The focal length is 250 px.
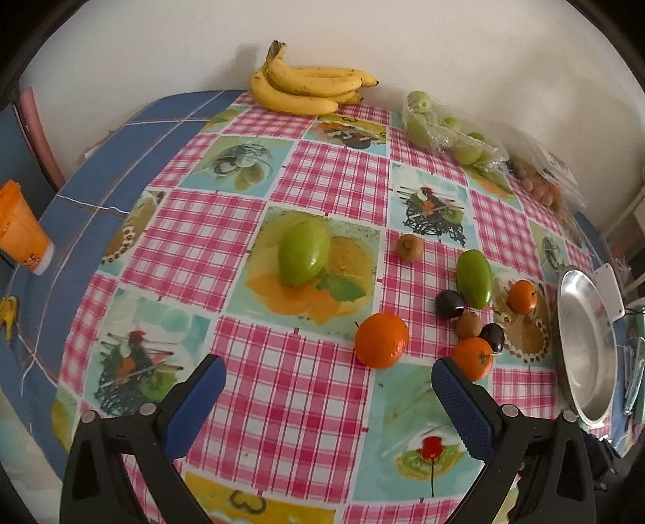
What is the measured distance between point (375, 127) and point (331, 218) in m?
0.229

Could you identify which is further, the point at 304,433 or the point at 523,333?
the point at 523,333

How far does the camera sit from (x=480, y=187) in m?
0.297

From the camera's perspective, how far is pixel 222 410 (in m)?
0.147

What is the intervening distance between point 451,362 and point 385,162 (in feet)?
0.897

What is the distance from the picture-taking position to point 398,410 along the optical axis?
0.526 ft

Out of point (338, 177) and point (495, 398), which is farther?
point (338, 177)

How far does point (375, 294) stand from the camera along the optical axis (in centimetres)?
20.2

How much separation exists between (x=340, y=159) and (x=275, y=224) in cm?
13.0

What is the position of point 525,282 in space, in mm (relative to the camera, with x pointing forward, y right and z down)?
(198, 208, -1)

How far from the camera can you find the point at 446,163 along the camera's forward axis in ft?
1.028

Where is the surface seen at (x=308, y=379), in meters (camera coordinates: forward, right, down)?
(0.165, -0.013, 0.067)

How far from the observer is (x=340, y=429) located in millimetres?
151

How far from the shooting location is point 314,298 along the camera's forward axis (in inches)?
7.66

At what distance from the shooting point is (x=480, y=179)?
0.309m

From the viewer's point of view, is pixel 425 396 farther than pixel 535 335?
No

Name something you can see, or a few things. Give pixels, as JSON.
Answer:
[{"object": "orange tube", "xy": [20, 234]}]

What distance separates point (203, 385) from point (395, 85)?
1.665 feet
